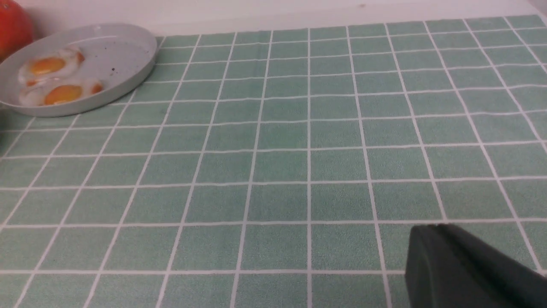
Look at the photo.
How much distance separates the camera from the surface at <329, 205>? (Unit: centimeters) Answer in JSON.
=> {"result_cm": 29.4}
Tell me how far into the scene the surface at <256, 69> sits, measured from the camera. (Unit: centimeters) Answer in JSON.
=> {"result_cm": 45.0}
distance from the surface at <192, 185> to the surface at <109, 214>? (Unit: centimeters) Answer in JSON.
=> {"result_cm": 6.7}
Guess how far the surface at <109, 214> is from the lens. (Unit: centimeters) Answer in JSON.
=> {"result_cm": 30.7}
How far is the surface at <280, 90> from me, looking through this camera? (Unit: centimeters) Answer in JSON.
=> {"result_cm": 41.3}
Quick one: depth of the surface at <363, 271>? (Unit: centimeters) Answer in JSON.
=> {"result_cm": 25.2}
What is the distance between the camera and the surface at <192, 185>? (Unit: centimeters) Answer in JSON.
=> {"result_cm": 32.2}
